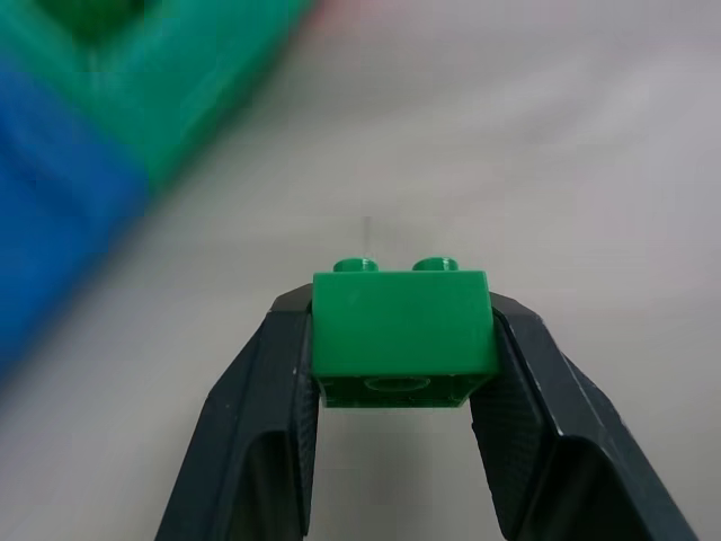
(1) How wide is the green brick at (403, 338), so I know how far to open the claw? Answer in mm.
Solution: 31 mm
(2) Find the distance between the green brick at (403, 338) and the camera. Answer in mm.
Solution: 76 mm
